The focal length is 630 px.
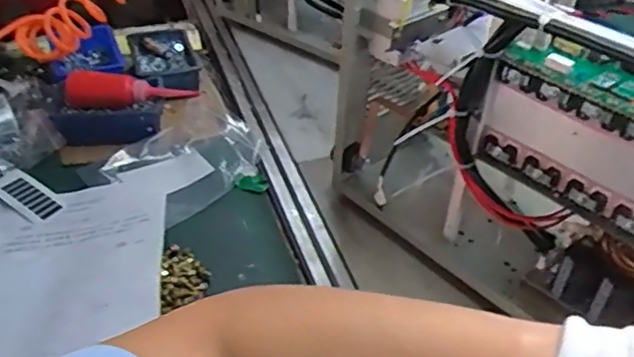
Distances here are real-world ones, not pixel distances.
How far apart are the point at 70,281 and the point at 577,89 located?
1.692 ft

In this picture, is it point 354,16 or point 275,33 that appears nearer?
point 354,16

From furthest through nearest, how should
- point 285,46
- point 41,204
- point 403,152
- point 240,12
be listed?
point 240,12 > point 285,46 > point 403,152 > point 41,204

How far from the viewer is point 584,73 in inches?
21.37

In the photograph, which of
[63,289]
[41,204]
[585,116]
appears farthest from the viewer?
[41,204]

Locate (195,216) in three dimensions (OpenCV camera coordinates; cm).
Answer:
(-14.6, 4.5, 74.8)

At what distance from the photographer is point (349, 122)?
0.765m

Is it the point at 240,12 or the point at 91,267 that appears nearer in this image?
the point at 91,267

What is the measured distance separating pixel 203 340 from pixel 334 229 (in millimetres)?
472

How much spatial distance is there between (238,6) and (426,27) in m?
0.675

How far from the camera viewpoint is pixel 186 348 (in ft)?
1.058

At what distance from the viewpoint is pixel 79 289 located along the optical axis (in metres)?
0.625

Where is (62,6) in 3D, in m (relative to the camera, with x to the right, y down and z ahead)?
(-0.378, -0.255, 0.929)

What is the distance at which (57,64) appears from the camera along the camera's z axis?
1.009 m

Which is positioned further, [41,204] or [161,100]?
[161,100]

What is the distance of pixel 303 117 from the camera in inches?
38.65

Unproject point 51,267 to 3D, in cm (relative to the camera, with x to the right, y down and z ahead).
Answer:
(-28.6, 9.6, 67.5)

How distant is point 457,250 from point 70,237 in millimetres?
448

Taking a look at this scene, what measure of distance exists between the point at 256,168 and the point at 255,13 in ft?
1.831

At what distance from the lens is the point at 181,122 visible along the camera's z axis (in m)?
0.883

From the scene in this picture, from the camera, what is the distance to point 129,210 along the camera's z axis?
0.740 metres

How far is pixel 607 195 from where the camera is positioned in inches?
22.02

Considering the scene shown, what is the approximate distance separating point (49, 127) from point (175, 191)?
196 mm
